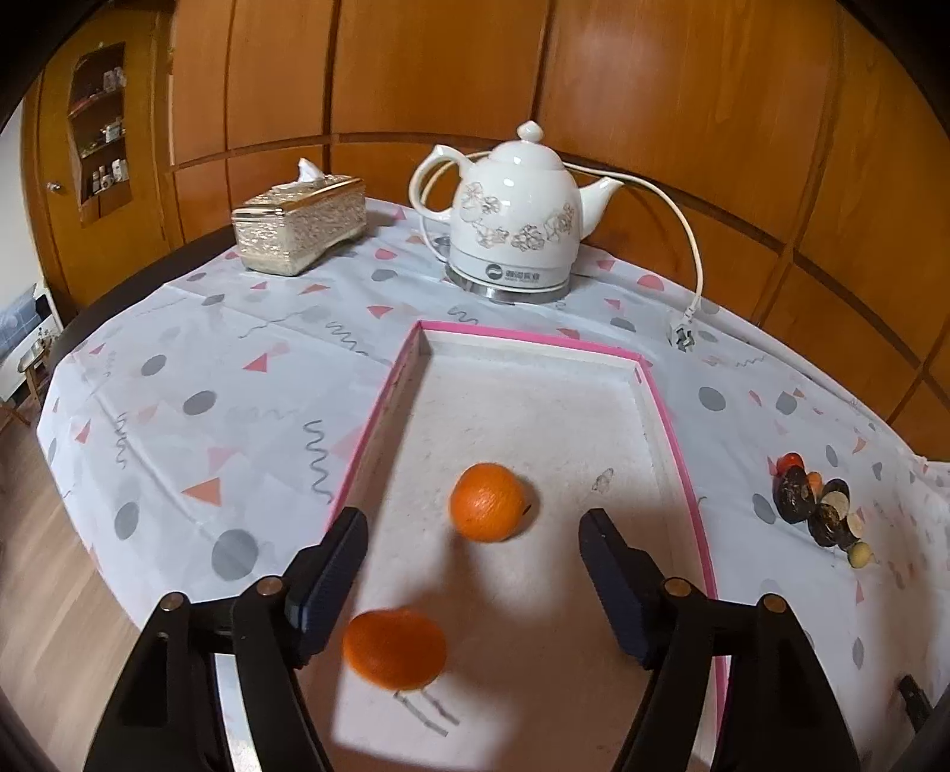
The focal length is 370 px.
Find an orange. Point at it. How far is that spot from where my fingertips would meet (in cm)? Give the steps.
Where the fingertips would meet: pixel (471, 509), depth ≈ 13.1 cm
Orange: pixel (486, 502), depth ≈ 16.1 cm
Ahead = object depth - fingertip depth = 16.1 - 13.1 = 3.0 cm
Right of the fingertips ≈ 0.7 cm
Down from the fingertips ≈ 0.5 cm
Total distance = √(ahead² + right² + down²) = √(3.0² + 0.7² + 0.5²) = 3.1 cm
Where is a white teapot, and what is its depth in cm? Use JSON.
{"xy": [519, 215], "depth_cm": 31.1}
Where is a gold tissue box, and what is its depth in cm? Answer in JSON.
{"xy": [291, 223], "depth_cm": 34.7}
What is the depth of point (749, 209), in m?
0.308
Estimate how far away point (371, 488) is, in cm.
19.4
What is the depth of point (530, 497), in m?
0.203
